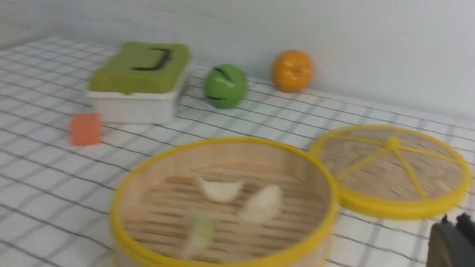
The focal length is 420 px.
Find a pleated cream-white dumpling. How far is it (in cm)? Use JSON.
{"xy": [259, 210], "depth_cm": 43.7}
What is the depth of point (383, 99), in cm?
79.0
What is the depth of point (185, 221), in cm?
43.2
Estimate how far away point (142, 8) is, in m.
0.906
